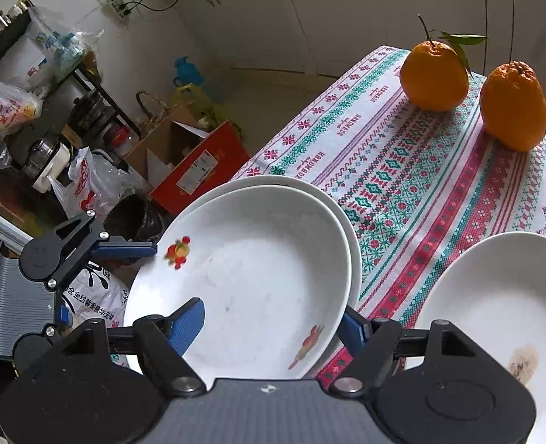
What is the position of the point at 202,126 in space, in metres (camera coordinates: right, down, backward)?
(-0.305, -0.420, -1.124)

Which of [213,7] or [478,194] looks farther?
[213,7]

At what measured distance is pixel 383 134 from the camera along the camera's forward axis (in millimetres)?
263

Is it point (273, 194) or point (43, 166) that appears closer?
point (273, 194)

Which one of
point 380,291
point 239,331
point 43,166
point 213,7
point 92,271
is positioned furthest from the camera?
point 213,7

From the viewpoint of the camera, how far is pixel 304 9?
86.5 cm

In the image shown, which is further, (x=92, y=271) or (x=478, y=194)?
(x=92, y=271)

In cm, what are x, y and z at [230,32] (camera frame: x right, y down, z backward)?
(-22.7, -104.5, -123.3)

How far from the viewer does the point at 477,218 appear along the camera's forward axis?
7.32 inches

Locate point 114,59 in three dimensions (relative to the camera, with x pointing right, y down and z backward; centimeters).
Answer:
(-87.8, -93.8, -115.9)

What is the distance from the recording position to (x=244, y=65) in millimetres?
1448

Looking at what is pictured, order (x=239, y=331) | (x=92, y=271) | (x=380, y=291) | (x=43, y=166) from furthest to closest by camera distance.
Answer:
(x=43, y=166), (x=92, y=271), (x=380, y=291), (x=239, y=331)

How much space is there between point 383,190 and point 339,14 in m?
0.962

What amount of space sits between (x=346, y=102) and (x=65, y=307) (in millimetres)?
360

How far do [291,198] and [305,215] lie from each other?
1.8 cm

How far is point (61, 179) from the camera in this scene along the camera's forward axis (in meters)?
0.960

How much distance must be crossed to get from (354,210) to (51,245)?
0.264 m

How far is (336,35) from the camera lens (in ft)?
2.961

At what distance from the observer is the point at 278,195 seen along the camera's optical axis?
0.188 metres

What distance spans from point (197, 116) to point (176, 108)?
0.648 ft

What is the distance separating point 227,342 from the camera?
6.25 inches

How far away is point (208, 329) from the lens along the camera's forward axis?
0.171 metres

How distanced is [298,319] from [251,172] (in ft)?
0.617
